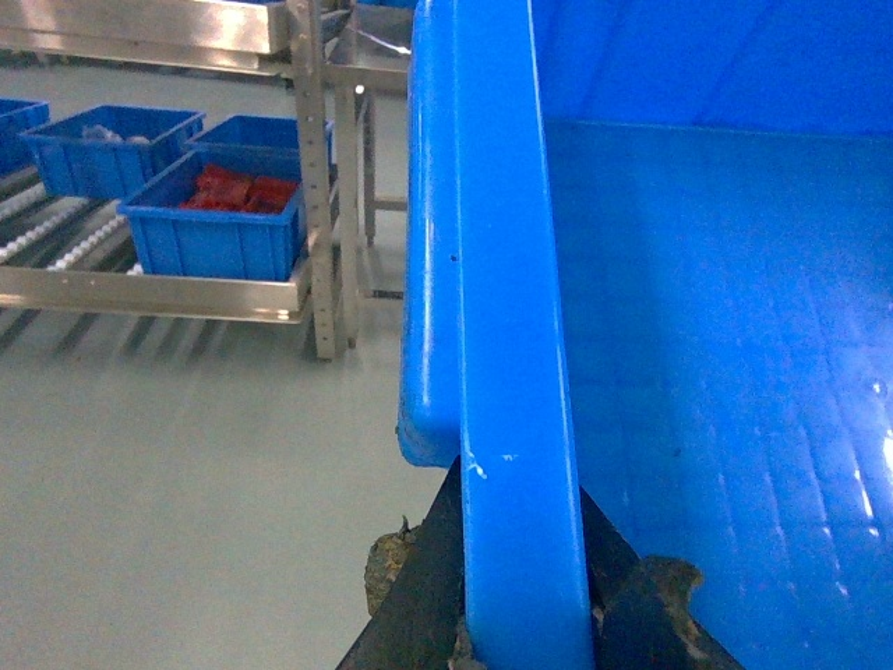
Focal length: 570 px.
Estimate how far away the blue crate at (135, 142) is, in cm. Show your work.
Real span ≈ 48.5 cm
Opposite edges: (42, 175), (202, 120)
Apparent span = sqrt((202 - 42)^2 + (175 - 120)^2) = 169 px
Distance from the camera = focal length * real span / apparent span = 570 * 48.5 / 169 = 163.6 cm
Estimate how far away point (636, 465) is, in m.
0.236
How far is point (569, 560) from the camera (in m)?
0.069
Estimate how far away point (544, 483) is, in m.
0.070
